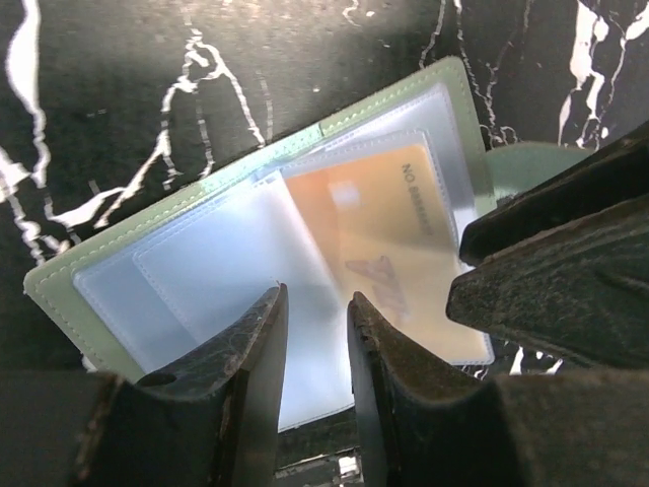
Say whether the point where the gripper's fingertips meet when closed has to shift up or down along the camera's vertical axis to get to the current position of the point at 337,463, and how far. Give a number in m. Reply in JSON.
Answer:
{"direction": "down", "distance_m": 0.088}

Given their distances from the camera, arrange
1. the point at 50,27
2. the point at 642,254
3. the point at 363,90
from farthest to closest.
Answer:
1. the point at 363,90
2. the point at 50,27
3. the point at 642,254

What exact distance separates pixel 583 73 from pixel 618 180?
0.090m

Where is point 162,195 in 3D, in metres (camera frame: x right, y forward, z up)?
(-0.052, 0.139, 0.015)

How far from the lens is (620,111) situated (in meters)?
0.192

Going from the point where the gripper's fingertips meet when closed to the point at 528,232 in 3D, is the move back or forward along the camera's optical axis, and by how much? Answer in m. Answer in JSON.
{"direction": "back", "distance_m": 0.024}

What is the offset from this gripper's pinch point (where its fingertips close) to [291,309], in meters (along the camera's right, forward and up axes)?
(-0.009, 0.019, -0.006)

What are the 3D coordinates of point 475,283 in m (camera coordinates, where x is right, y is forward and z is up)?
(0.036, 0.105, -0.010)

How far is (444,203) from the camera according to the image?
162 millimetres

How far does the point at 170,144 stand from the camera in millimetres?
135

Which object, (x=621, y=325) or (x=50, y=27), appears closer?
(x=621, y=325)

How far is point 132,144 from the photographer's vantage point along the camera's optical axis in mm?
131

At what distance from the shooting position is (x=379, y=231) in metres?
0.160

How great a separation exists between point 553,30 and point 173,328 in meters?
0.181

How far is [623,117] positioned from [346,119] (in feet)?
0.436

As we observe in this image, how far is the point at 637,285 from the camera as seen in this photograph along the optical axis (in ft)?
0.293

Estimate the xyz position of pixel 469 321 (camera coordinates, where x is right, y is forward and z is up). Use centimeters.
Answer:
(3.6, 11.0, -2.0)

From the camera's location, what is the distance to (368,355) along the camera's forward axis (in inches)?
3.62

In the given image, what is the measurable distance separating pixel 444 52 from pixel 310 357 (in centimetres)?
12.6

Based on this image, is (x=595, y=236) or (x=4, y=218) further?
(x=4, y=218)

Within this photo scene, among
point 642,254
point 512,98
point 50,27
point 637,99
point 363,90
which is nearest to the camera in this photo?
point 642,254

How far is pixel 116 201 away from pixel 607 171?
0.459 feet

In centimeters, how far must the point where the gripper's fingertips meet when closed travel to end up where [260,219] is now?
3.4

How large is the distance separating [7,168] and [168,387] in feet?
0.311

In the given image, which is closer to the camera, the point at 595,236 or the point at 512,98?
the point at 595,236

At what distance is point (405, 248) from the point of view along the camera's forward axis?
164 mm

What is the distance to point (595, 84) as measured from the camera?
0.182m
